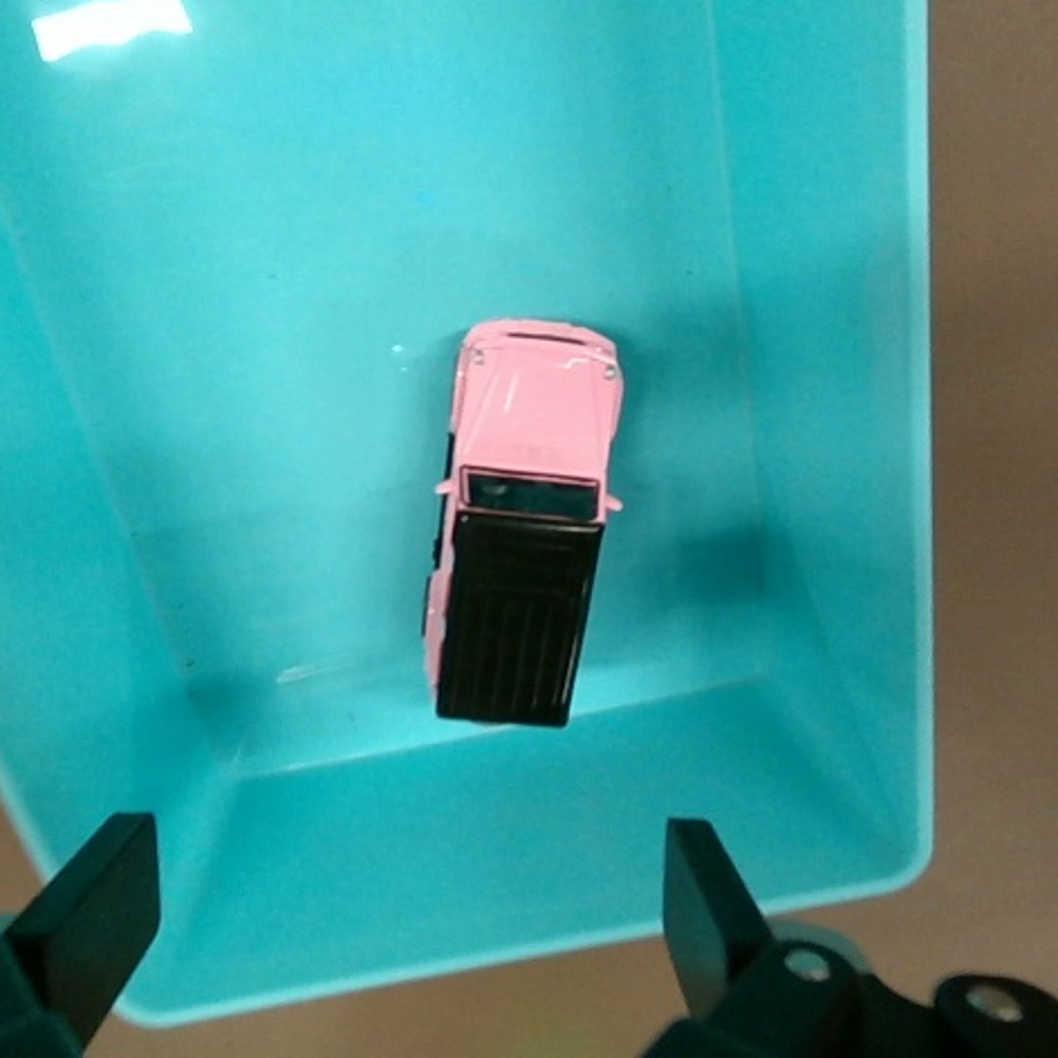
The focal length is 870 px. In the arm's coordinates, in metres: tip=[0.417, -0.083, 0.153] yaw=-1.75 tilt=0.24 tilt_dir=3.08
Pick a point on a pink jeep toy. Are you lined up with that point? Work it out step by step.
Pink jeep toy: pixel (527, 503)
Where the gripper would land: (427, 564)
Gap right in the image ≈ 0.030 m
Gap up in the image ≈ 0.031 m
Image right, in the arm's axes = (cos(yaw), sin(yaw)) = (cos(-1.75), sin(-1.75)) = (-0.178, -0.984)
Image up, in the arm's axes = (-sin(yaw), cos(yaw)) = (0.984, -0.178)
Move = gap right × image right + gap up × image up = 0.030 × (-0.178, -0.984) + 0.031 × (0.984, -0.178) = (0.025, -0.035) m
Goal = tip + move = (0.417, -0.083) + (0.025, -0.035) = (0.442, -0.118) m
Distance to move = √(0.025² + (-0.035)²) = 0.043 m
Lined up (within 0.02 m)? 0.043 ≥ 0.02, so no
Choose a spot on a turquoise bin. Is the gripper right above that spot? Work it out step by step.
Turquoise bin: pixel (124, 267)
Where the gripper would land: (427, 564)
Gap right in the image ≈ -0.093 m
Gap up in the image ≈ 0.096 m
Image right, in the arm's axes = (cos(yaw), sin(yaw)) = (cos(-1.75), sin(-1.75)) = (-0.178, -0.984)
Image up, in the arm's axes = (-sin(yaw), cos(yaw)) = (0.984, -0.178)
Move = gap right × image right + gap up × image up = -0.093 × (-0.178, -0.984) + 0.096 × (0.984, -0.178) = (0.111, 0.074) m
Goal = tip + move = (0.417, -0.083) + (0.111, 0.074) = (0.528, -0.009) m
Distance to move = √(0.111² + 0.074²) = 0.133 m
Lined up (within 0.02 m)? 0.133 ≥ 0.02, so no
